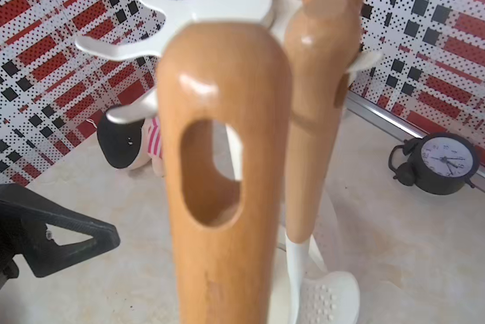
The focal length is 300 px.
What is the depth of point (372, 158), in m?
0.52
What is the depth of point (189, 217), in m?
0.05
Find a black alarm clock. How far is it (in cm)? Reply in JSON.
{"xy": [440, 166], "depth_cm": 46.1}
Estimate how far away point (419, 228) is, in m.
0.46
